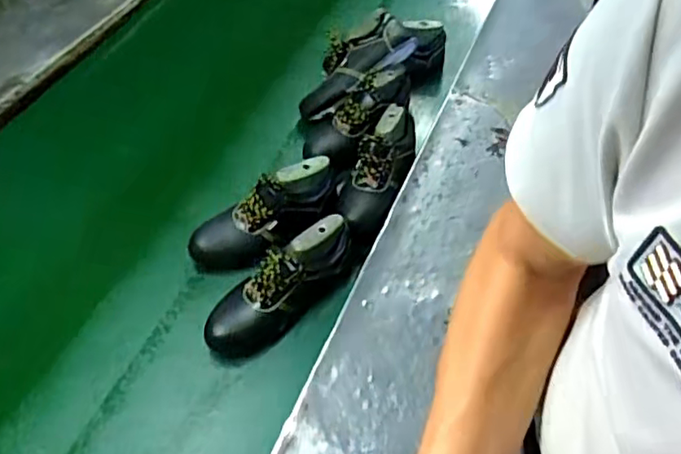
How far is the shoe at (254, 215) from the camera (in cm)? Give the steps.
Opposite edges: (196, 265), (331, 166)
Actual size across the line of sight ≈ 28.1 cm
Apparent size = √((331 − 196)² + (265 − 166)²) = 167 px
Focal length ≈ 600 px
Distance = focal length × actual size / apparent size = 600 × 28.1 / 167 = 101.0 cm
